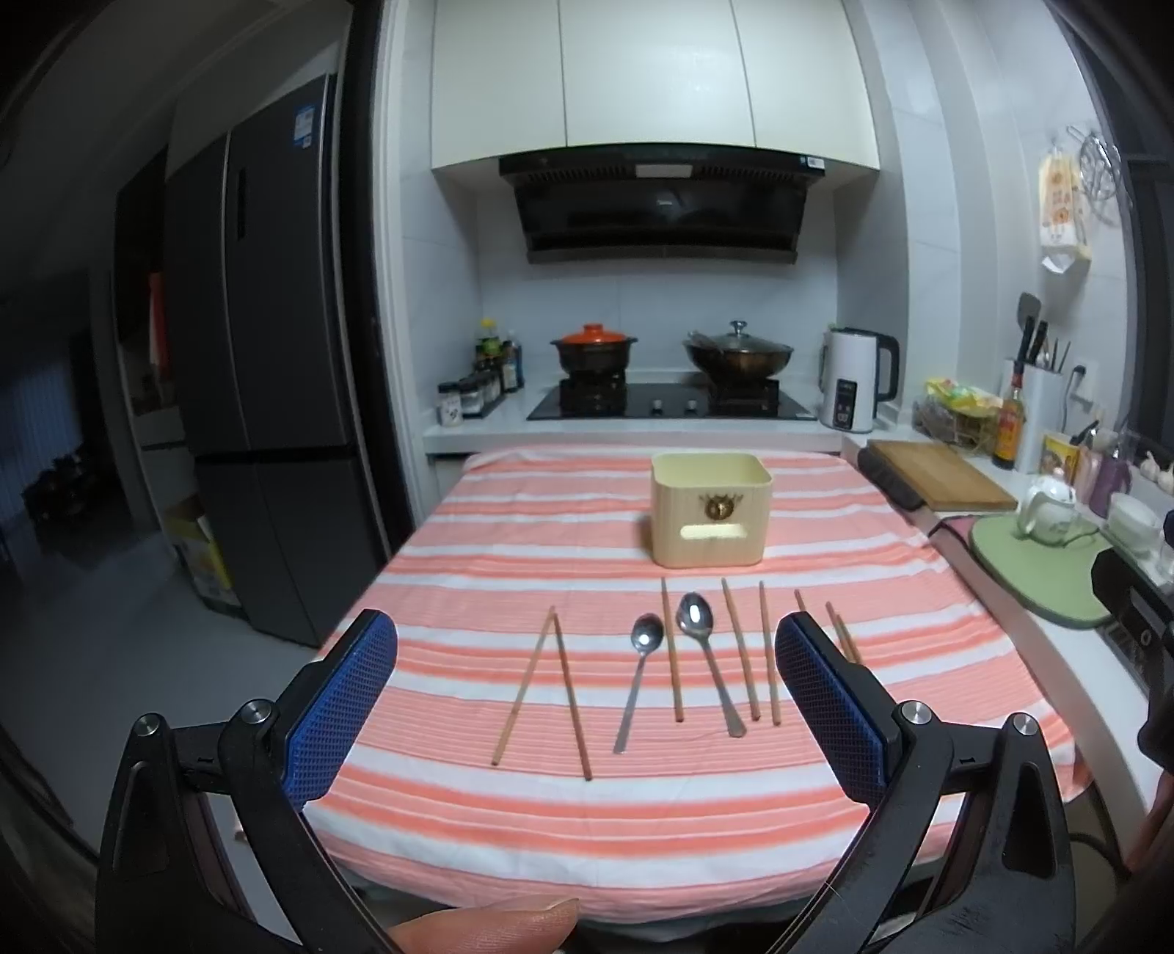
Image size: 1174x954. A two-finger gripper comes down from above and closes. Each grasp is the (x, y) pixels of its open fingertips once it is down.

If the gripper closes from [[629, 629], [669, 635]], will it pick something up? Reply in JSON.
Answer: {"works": true}

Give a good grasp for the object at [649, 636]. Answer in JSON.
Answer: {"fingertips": [[624, 633], [672, 634]]}

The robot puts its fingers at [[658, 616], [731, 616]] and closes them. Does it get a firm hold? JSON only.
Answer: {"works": true}

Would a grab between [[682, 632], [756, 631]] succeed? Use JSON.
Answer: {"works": false, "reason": "slips"}

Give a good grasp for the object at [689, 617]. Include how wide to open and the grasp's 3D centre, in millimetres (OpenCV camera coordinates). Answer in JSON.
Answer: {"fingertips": [[670, 616], [721, 617]], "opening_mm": 61, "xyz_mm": [132, 154, 505]}

